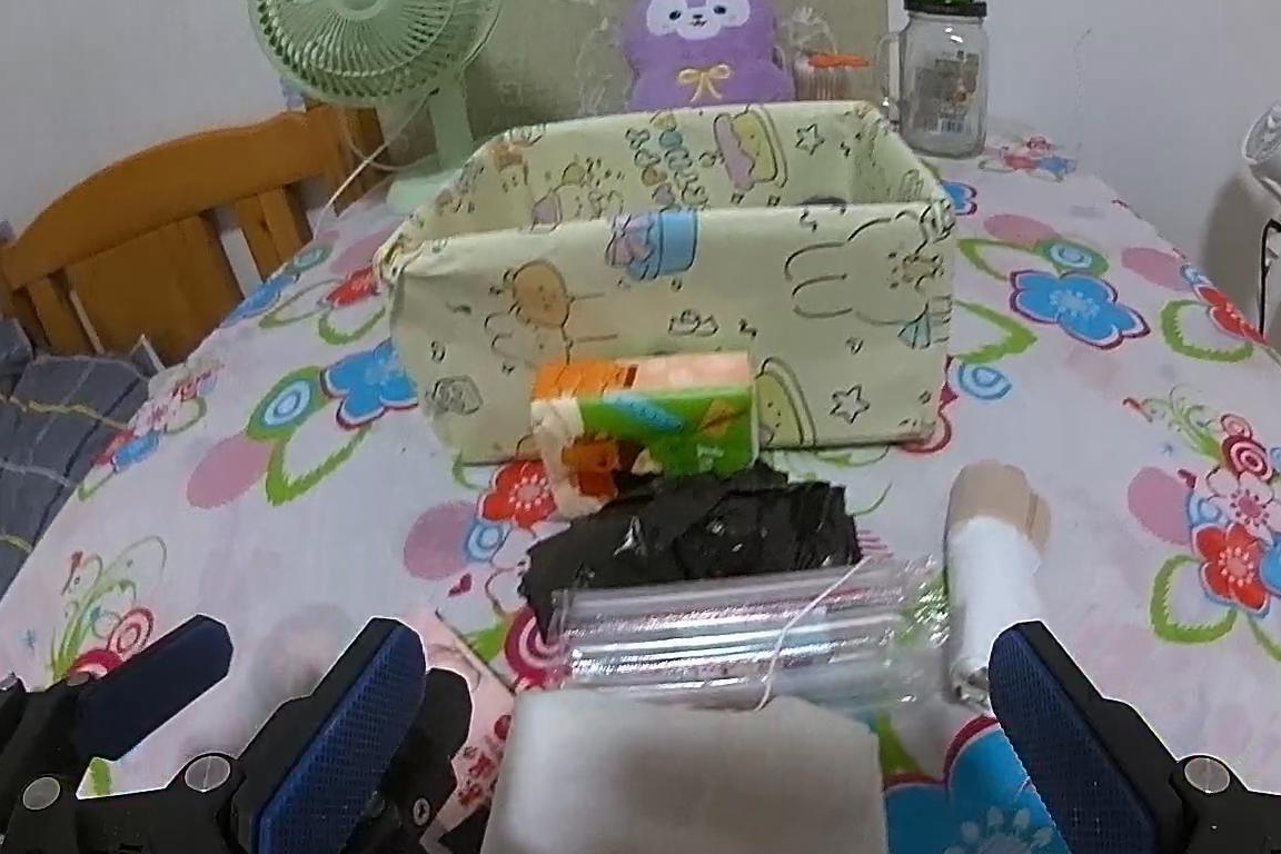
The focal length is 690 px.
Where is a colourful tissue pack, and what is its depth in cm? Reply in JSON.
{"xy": [602, 415], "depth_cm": 21.3}
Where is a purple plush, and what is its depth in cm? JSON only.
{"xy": [701, 28], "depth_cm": 51.3}
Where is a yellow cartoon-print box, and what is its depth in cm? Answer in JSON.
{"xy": [787, 234], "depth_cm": 20.0}
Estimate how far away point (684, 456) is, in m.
0.224
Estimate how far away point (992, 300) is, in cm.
33.8
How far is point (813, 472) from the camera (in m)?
0.251
